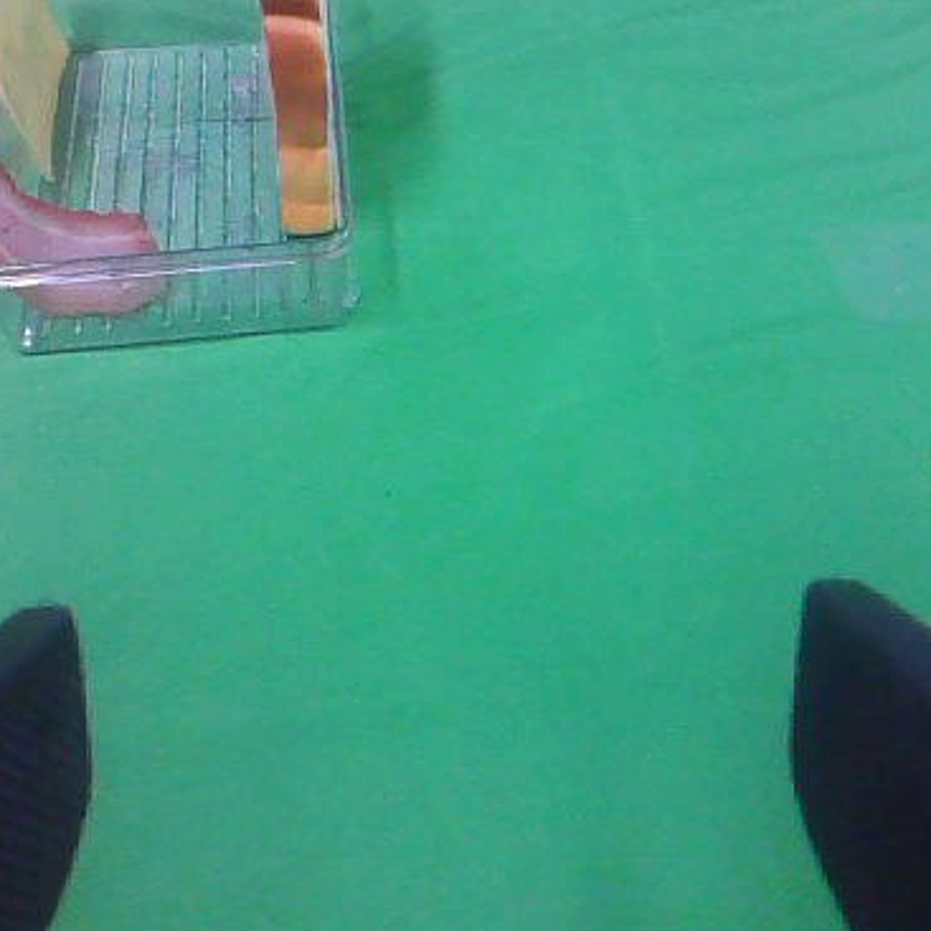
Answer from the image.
From the fingertips, how far forward (along the gripper axis) is the green cloth located at <774, 270>? (in millimeters) Roughly is fine. Number only. -> 348
Sideways distance, fingertips to the green cloth located at <774, 270>? (in millimeters) Roughly is fine. -> right 138
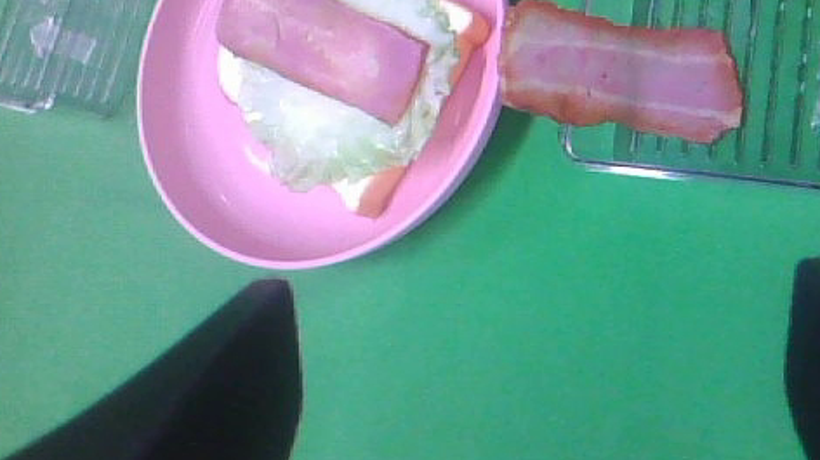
From the fingertips, how far forward (along the gripper axis) is the bacon strip located at <577, 68>? (in millimeters) Roughly is fine. Number only. -> 219
Sideways distance, fingertips to the bacon strip located at <577, 68>? (in millimeters) Roughly is fine. -> right 23
